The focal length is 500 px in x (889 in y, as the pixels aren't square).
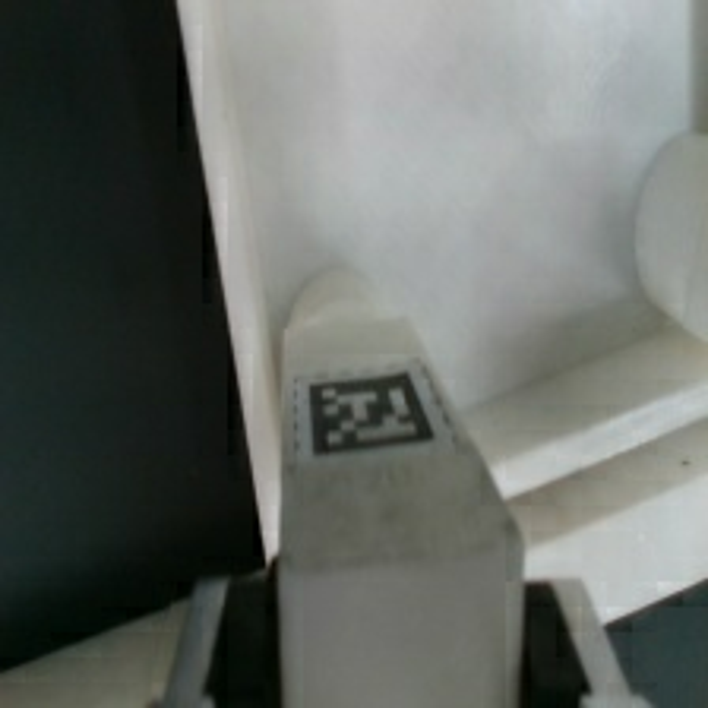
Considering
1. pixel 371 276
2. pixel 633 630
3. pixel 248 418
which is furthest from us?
pixel 633 630

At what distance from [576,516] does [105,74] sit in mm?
150

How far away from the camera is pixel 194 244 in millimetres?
147

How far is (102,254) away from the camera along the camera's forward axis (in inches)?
5.68

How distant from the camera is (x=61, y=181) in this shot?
5.52 inches

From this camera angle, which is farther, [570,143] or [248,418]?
[570,143]

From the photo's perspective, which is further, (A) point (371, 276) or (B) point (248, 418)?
(A) point (371, 276)

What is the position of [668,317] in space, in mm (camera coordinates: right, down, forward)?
(102, -6, 166)

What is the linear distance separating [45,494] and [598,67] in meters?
0.183

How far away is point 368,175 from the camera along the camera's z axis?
0.149 meters

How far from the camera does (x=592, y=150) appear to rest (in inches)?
6.11

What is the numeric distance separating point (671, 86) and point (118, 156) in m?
0.166

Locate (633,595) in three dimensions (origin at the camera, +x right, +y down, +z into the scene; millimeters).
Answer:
(82, 41, 149)

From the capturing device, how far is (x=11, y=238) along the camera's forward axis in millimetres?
141

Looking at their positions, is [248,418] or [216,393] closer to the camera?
[248,418]

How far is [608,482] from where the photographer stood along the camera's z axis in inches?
5.88

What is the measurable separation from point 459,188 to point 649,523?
0.078 metres

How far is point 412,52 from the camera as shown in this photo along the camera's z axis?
0.475 feet

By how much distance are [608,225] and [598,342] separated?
0.071 feet

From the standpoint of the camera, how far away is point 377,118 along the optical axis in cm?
14.7

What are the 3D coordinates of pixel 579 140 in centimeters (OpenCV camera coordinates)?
(6.8, -3.6, 15.4)

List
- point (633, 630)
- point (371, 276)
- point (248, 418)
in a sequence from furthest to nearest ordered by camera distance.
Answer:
point (633, 630) → point (371, 276) → point (248, 418)

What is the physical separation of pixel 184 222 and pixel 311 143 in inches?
1.54
